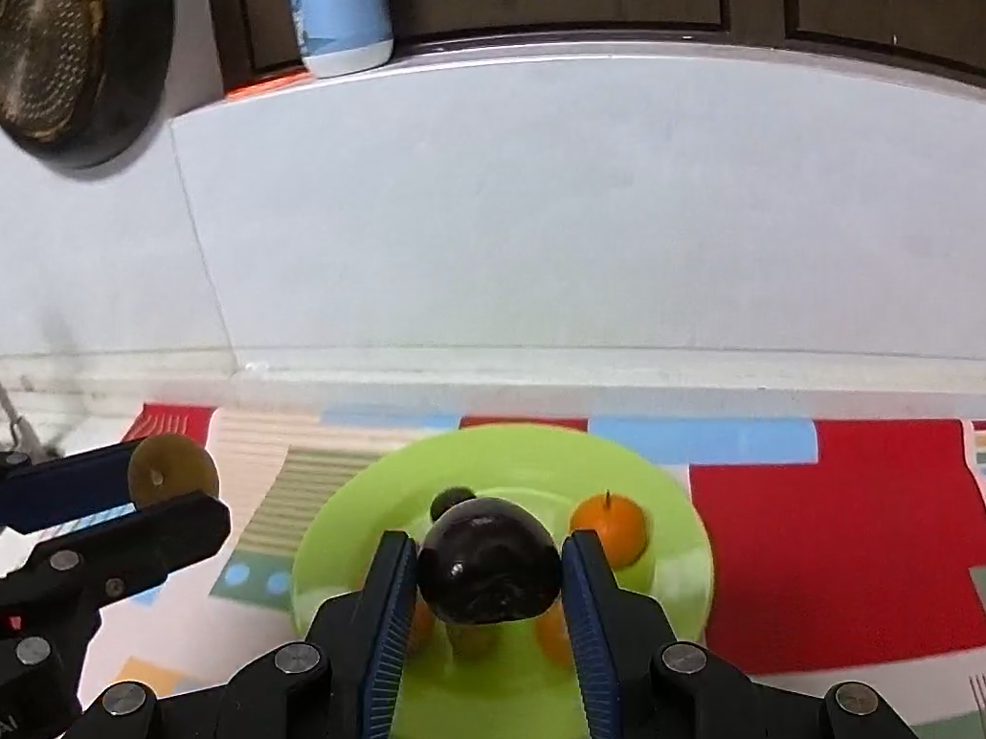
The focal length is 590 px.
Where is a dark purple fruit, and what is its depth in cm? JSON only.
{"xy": [490, 564], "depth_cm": 11.0}
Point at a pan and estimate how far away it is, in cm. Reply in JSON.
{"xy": [69, 28], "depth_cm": 25.0}
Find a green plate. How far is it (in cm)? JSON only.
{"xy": [538, 459], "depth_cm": 35.7}
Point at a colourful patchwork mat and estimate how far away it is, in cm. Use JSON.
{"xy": [844, 554], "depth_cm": 27.7}
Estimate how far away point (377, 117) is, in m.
0.312
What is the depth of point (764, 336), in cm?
34.7
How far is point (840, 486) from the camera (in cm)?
31.5
